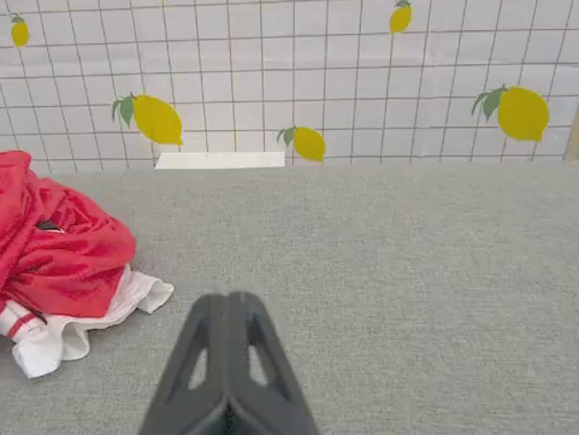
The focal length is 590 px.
farther target (the spot at pixel (277, 103), the spot at pixel (425, 294)) = The spot at pixel (277, 103)
d_depth(the spot at pixel (188, 84), the spot at pixel (312, 258)) = 23.3 in
which farther the spot at pixel (484, 376) vs the spot at pixel (445, 31) = The spot at pixel (445, 31)
the spot at pixel (293, 294) camera depth = 13.3 in
